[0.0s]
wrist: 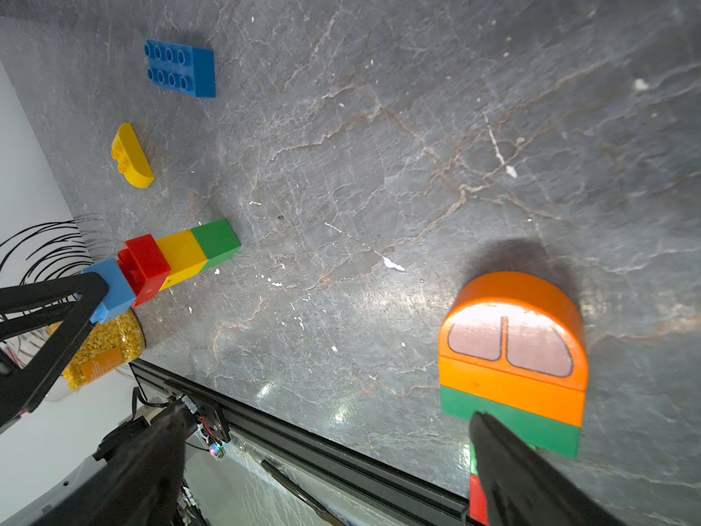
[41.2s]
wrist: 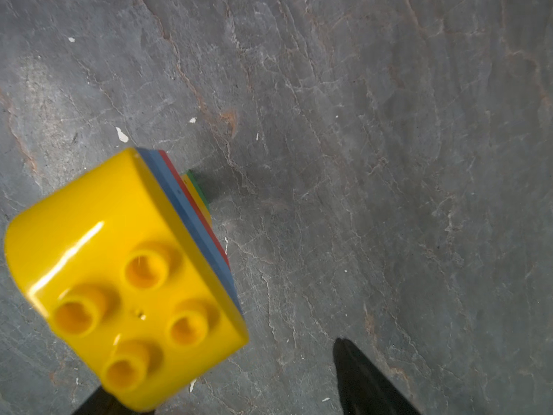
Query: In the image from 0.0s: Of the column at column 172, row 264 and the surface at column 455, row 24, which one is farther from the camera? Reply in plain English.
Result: The column at column 172, row 264 sits farther back.
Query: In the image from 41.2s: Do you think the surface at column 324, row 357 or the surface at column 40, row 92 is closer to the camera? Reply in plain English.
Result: The surface at column 40, row 92 is in front.
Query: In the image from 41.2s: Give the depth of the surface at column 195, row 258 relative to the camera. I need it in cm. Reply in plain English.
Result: About 6.0 cm from the camera.
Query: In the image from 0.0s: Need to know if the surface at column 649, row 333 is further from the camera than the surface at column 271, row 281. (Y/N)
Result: N
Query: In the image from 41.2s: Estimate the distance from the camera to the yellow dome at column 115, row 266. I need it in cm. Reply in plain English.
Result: Estimated at 5.1 cm.
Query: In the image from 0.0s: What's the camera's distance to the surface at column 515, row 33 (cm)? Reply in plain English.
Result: 13.3 cm or so.
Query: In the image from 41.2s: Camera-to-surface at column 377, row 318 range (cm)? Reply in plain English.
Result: 27.9 cm.
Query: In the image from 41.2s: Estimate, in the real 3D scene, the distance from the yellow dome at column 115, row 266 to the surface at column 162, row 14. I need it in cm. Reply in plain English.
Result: ~18.9 cm
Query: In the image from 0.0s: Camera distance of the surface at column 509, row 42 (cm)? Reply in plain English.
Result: It's roughly 13.6 cm from the lens.
